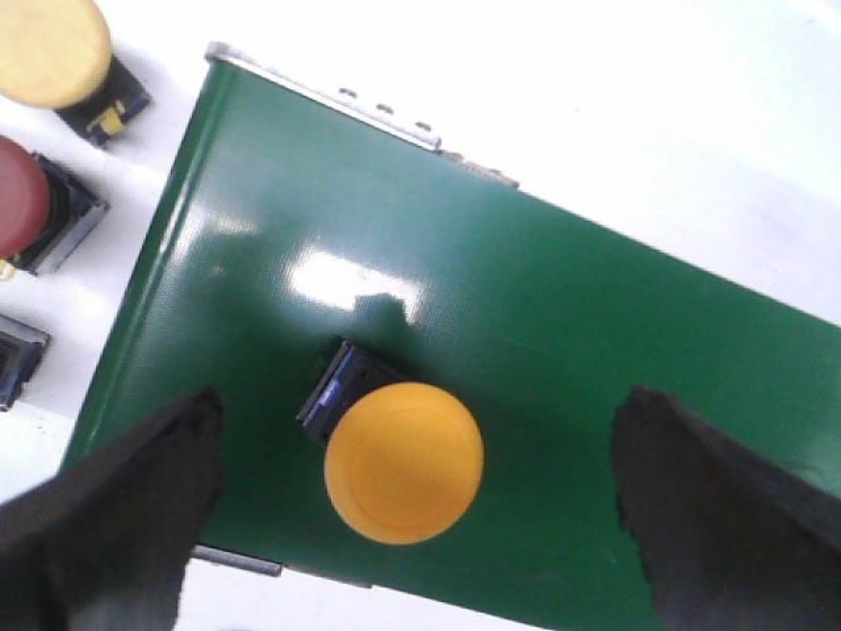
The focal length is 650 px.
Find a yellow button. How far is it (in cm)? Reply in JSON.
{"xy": [404, 462], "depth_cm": 16.3}
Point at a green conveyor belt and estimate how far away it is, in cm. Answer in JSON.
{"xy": [552, 316], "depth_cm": 24.0}
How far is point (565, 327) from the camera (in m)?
0.242
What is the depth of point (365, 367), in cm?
21.2
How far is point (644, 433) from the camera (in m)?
0.098
